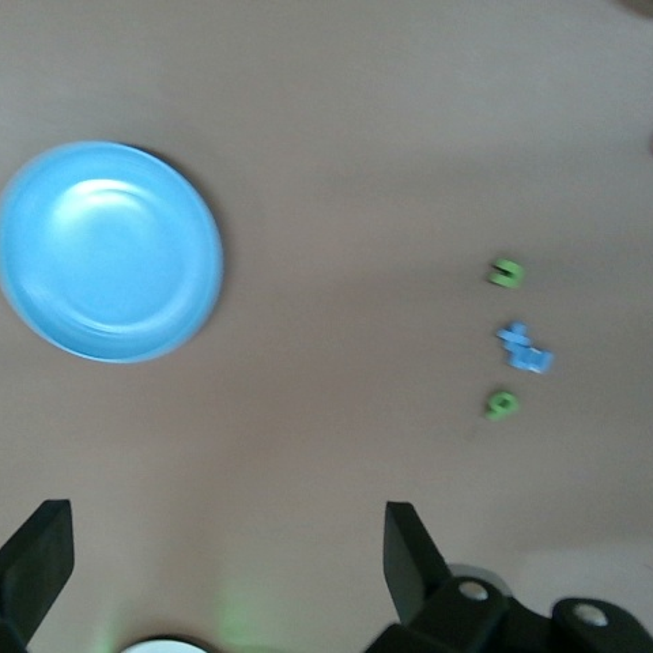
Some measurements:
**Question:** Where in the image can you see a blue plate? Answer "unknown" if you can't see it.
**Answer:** (108,253)

